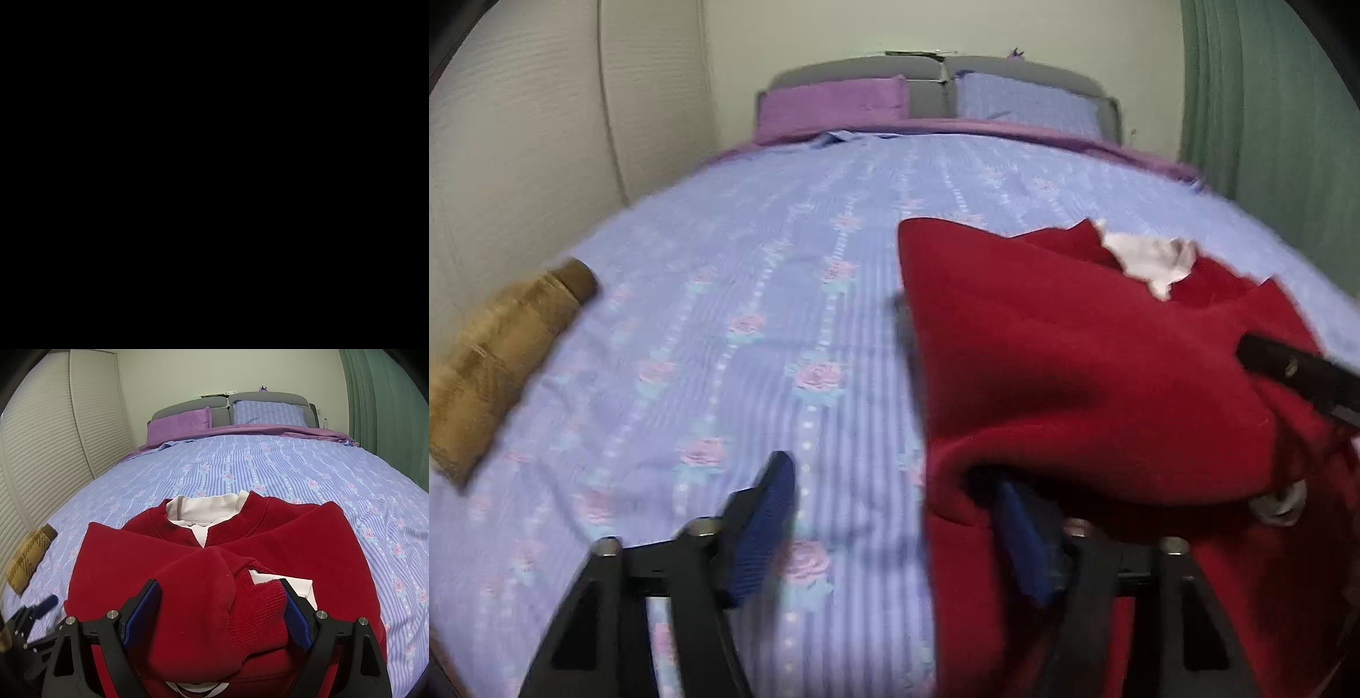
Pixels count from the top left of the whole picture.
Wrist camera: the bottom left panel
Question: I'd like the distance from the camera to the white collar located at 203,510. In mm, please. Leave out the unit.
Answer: 217

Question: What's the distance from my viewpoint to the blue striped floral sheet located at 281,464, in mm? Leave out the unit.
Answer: 338

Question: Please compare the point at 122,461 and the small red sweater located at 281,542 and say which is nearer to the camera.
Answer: small red sweater located at 281,542

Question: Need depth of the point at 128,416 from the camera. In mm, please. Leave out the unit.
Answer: 1605

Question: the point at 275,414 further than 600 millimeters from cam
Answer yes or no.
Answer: yes

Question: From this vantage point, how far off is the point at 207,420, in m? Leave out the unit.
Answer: 1.319

